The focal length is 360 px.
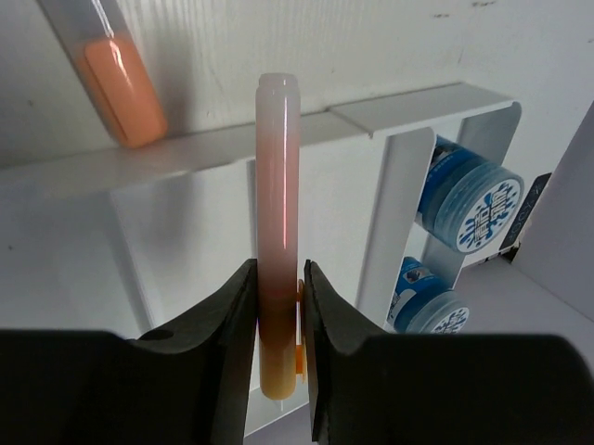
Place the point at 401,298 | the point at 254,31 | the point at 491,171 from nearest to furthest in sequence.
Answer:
the point at 254,31 < the point at 491,171 < the point at 401,298

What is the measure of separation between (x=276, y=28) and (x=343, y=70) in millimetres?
50

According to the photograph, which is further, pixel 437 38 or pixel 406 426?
pixel 437 38

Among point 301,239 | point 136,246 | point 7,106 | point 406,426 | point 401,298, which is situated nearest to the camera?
point 406,426

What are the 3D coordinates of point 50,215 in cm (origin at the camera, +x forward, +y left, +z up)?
(17.0, 11.6, 0.6)

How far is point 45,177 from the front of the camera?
0.148 m

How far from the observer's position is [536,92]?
319mm

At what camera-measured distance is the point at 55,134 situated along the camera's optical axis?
0.156m

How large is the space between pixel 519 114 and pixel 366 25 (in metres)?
0.129

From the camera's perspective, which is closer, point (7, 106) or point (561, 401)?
point (561, 401)

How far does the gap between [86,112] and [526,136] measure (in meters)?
0.374

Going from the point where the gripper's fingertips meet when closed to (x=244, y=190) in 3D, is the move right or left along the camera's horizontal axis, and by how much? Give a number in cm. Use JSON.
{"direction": "left", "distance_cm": 2.5}

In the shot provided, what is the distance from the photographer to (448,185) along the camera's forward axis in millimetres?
236

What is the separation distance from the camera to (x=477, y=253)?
0.444 metres

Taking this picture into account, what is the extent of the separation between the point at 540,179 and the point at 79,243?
1.535ft

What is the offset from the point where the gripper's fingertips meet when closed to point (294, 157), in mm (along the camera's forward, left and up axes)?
(-28, -5, 40)

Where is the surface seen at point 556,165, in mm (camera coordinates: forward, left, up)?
(423, -305, 74)

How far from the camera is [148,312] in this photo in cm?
23.0

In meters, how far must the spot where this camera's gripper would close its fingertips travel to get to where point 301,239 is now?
0.115

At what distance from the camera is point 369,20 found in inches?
7.90

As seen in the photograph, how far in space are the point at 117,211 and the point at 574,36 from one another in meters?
0.375

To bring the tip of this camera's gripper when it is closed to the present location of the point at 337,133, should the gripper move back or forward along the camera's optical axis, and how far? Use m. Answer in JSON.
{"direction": "forward", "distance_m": 0.042}

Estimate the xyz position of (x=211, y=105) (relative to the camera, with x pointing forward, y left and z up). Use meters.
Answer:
(0.183, 0.043, 0.062)

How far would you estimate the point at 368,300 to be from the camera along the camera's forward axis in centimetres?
34.2

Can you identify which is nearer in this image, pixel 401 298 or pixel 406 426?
pixel 406 426

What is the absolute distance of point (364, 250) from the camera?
0.314m

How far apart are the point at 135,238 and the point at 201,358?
0.503ft
